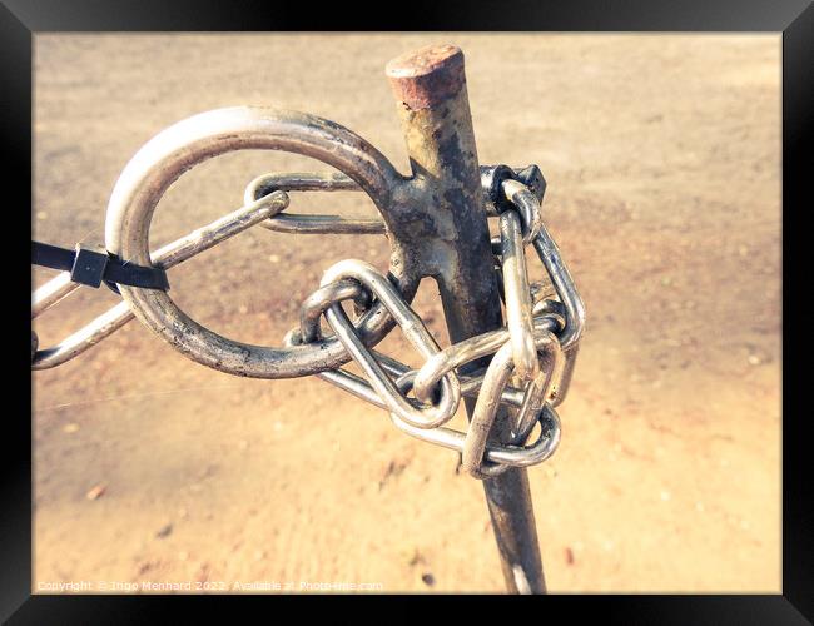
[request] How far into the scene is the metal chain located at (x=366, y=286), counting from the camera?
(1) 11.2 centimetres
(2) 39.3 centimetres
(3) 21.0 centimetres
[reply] (2) 39.3 centimetres
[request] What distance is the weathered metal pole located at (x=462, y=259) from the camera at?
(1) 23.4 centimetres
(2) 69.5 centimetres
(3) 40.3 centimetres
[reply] (3) 40.3 centimetres
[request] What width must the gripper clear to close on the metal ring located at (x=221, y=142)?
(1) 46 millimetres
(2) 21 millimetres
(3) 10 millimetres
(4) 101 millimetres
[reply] (4) 101 millimetres
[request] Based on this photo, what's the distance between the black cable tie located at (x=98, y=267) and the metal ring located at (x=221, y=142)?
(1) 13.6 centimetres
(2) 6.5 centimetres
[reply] (2) 6.5 centimetres
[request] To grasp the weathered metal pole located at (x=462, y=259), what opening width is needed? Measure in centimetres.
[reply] 2.4 centimetres
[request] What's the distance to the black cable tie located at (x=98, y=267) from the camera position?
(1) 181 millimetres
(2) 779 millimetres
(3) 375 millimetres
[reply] (3) 375 millimetres
